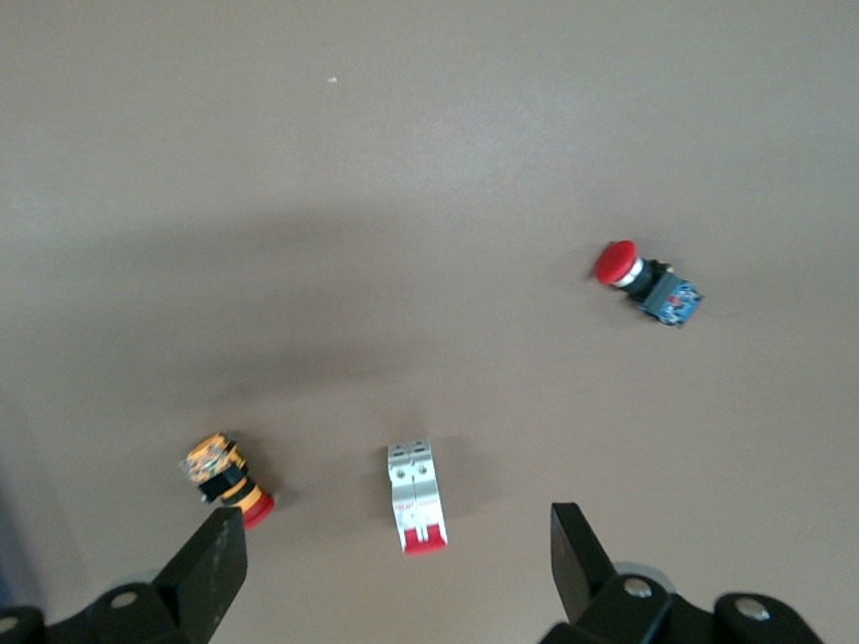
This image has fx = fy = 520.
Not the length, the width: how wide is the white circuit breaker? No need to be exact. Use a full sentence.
A gripper closing on the white circuit breaker needs an opening of about 3 centimetres.
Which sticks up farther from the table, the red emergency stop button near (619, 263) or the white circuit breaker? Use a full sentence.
The one that's taller is the white circuit breaker.
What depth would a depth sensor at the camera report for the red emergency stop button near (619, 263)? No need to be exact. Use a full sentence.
Measured from the camera, the red emergency stop button near (619, 263) is 39 centimetres away.
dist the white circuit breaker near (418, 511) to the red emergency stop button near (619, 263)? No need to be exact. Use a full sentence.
The distance from the white circuit breaker near (418, 511) to the red emergency stop button near (619, 263) is 24 centimetres.
